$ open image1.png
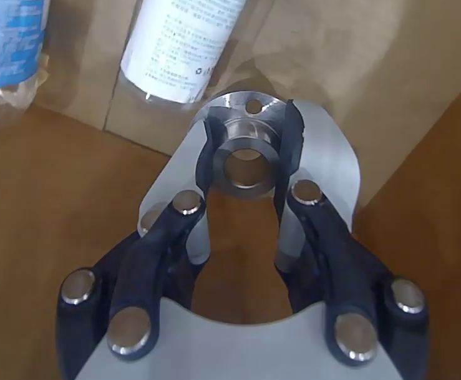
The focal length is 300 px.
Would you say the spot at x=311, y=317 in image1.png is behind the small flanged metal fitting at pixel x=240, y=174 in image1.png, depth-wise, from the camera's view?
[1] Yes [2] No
2
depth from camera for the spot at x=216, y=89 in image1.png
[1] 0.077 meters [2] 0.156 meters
2
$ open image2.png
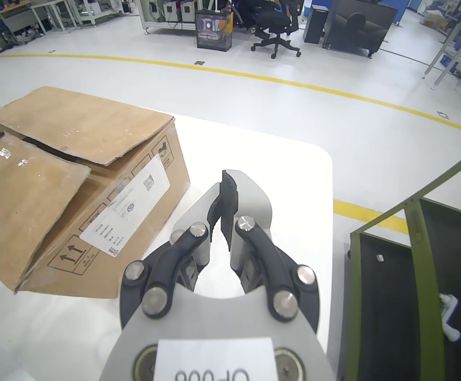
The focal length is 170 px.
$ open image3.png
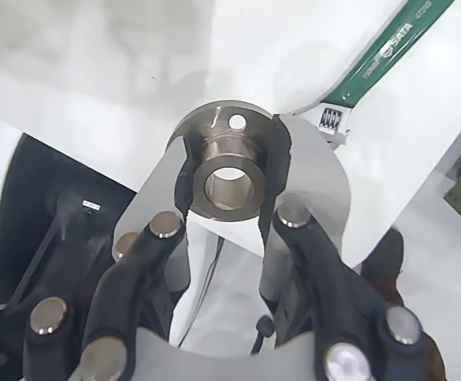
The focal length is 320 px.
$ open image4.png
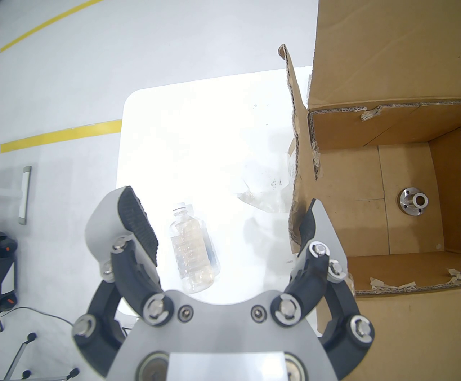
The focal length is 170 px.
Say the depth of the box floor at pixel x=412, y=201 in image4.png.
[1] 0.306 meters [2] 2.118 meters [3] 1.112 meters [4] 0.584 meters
1
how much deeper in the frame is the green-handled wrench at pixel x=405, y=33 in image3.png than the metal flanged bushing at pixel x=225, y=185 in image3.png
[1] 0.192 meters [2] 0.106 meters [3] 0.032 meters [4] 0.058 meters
4
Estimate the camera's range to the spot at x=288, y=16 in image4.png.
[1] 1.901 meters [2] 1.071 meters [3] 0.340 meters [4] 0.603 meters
2
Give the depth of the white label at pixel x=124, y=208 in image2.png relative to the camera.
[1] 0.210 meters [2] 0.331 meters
1
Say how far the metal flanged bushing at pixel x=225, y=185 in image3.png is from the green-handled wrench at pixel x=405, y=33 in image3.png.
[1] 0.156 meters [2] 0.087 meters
1
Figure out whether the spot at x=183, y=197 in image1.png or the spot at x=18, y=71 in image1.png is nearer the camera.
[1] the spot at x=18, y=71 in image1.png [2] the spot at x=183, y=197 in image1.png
2
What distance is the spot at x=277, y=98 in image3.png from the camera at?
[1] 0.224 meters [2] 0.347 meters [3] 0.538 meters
1
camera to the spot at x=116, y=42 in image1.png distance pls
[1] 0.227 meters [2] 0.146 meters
2
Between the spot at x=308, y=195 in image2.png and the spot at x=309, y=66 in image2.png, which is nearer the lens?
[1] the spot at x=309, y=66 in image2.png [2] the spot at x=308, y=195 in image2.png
2
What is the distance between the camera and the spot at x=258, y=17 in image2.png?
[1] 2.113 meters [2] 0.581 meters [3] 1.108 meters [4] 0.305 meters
1
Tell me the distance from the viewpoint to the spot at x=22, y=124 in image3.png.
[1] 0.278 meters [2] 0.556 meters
1
